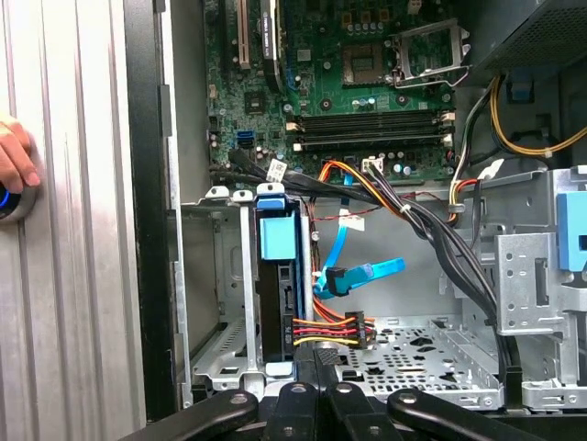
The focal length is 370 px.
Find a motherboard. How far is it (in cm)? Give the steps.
Pixel: (316, 82)
Opposite edges: (208, 91), (451, 91)
Size in the image = 451 - 208 = 243 px
Real size ≈ 24.1 cm
Depth = focal length * real size / size in the image = 370 * 24.1 / 243 = 36.7 cm
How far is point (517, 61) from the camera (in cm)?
31.0
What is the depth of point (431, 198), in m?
0.36
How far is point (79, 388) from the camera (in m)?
0.41
